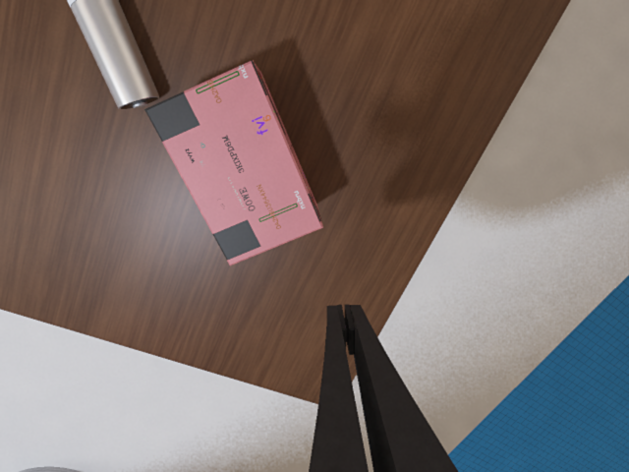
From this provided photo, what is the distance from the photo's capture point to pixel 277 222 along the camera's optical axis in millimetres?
146

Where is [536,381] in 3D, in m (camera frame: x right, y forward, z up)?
(0.806, 1.272, -0.527)

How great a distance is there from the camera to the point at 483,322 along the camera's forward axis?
221mm

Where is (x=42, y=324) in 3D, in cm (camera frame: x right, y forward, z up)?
(-15.7, 20.3, -5.1)

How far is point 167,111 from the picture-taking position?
129 millimetres

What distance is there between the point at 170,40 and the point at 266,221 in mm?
95

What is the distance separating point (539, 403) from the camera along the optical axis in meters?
1.309

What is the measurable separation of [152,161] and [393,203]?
0.413 feet

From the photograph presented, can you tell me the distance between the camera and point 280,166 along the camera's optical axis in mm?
138

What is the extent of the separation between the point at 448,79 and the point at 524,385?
4.755 ft

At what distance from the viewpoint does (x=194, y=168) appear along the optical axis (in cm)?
13.7

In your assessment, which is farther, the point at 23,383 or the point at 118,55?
the point at 23,383

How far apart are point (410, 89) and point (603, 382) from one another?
163.8 centimetres

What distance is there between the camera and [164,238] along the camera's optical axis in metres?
0.188

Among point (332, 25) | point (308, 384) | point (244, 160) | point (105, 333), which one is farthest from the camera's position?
point (308, 384)

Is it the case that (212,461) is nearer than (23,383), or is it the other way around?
(23,383)

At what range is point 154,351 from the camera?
0.211 meters
